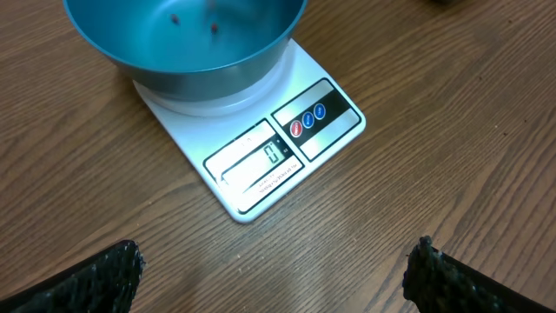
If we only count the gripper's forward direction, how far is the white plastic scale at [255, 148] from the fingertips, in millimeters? 148
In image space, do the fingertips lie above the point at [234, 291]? yes
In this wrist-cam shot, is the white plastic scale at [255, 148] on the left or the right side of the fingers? left
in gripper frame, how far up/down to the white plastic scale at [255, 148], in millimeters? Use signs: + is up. -27
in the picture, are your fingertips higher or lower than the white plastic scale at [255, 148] lower
